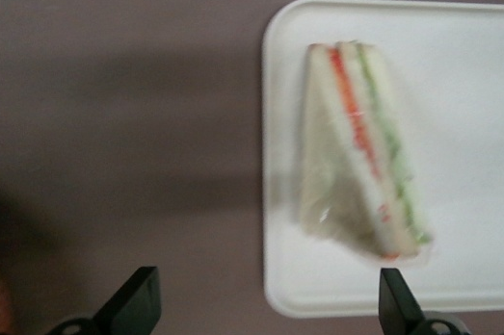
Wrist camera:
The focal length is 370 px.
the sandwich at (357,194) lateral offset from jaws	2 inches to the right
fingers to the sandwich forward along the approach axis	5 inches
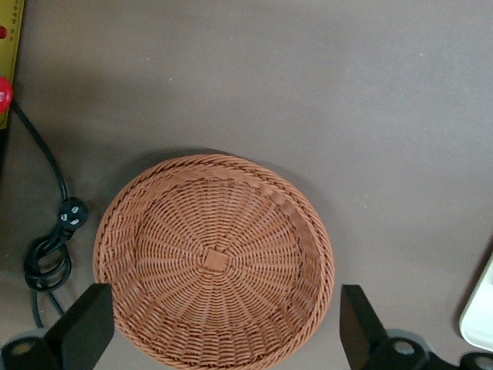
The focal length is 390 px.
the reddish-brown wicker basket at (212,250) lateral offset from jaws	2 inches to the left
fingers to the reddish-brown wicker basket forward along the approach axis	13 inches
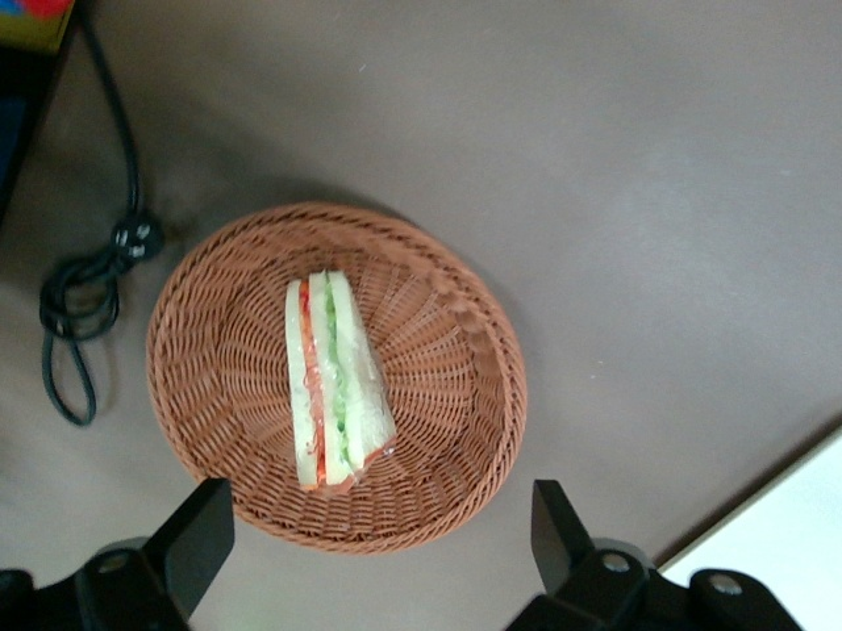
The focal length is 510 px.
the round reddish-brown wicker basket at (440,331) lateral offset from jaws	1 inch to the right
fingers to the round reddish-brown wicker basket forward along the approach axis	9 inches
